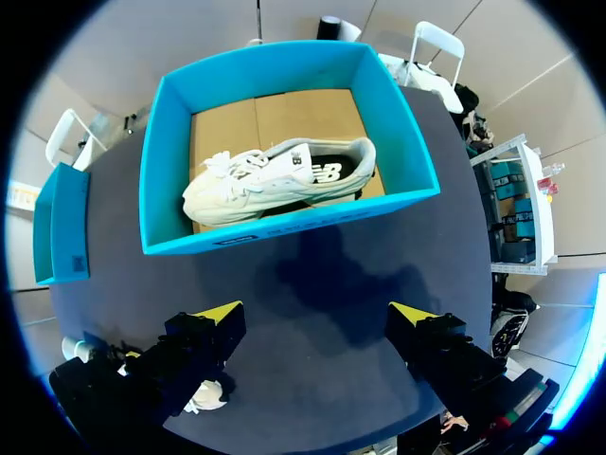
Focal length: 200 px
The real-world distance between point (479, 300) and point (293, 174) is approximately 54cm.
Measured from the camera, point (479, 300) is 37cm away.
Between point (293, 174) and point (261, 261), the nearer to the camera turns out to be point (293, 174).
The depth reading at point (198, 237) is 18cm.
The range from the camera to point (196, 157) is 31cm.
